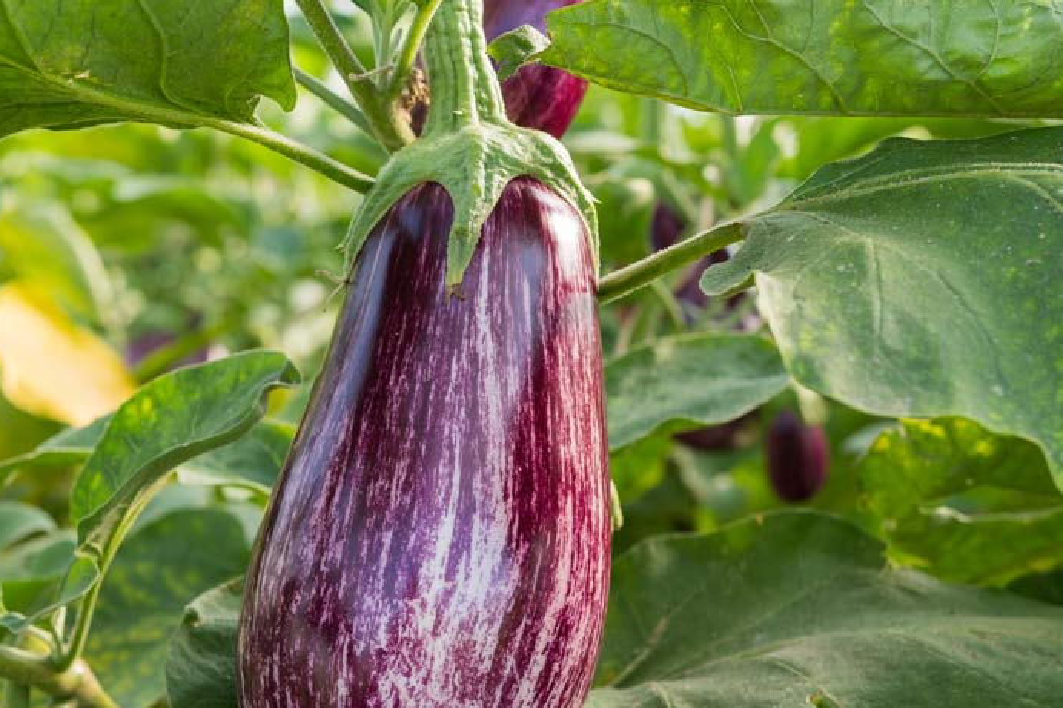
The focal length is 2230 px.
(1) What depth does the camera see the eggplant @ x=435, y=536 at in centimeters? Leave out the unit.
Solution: 50.2
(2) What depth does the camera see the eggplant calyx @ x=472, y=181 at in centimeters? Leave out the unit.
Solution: 52.1
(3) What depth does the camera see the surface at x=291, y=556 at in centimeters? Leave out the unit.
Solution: 51.5
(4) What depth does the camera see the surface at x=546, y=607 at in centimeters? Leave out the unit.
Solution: 50.5
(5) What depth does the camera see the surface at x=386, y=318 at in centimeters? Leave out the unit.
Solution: 52.4
